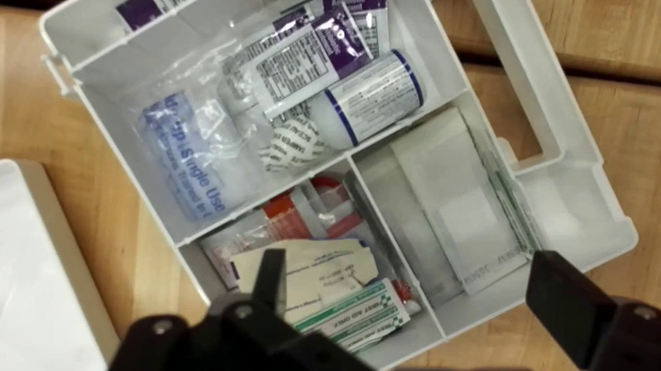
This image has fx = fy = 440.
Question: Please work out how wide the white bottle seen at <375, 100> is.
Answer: 3.1 cm

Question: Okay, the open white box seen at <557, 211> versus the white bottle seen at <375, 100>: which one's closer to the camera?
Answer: The white bottle

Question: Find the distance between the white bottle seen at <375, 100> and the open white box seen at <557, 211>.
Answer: 12.2 cm

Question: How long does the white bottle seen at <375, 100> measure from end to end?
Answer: 5.3 cm

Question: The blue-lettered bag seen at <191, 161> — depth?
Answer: 23.3 cm

